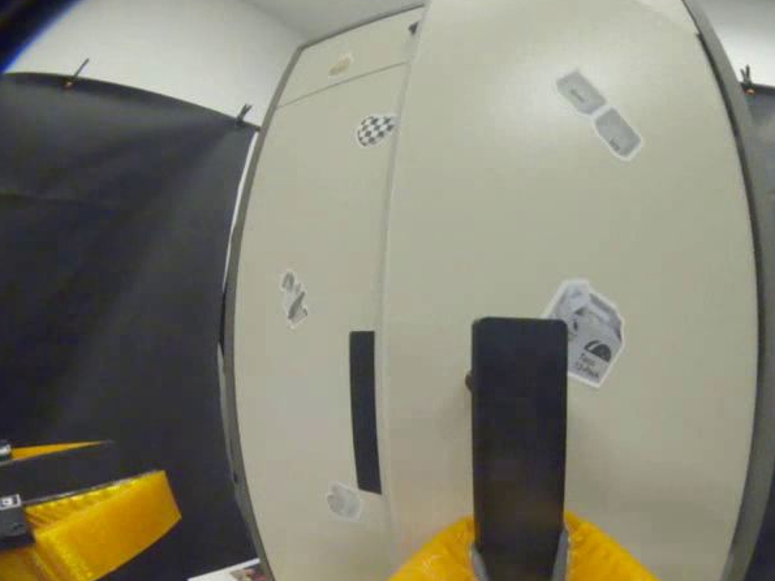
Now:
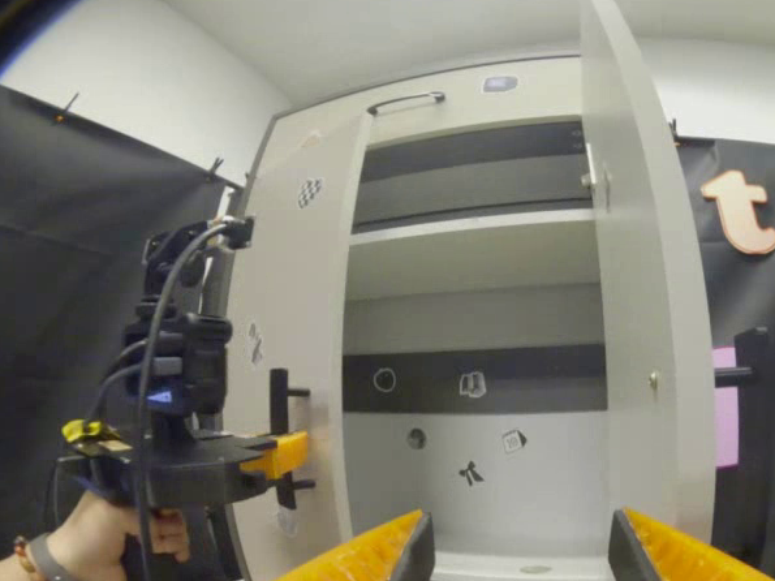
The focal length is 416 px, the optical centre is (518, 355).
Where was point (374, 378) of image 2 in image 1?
hidden
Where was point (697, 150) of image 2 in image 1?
[773, 99]
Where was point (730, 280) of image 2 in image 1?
out of view
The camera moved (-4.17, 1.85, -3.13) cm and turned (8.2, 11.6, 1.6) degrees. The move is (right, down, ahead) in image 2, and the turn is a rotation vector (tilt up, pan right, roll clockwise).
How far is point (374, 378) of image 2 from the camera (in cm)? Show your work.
Same point in image 1: hidden, so can't triangulate
Estimated depth ≈ 72.4 cm
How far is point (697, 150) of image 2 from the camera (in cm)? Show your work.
Same point in image 1: (773, 99)
Lens distortion: too large to triangulate
Estimated depth ≈ 87.5 cm
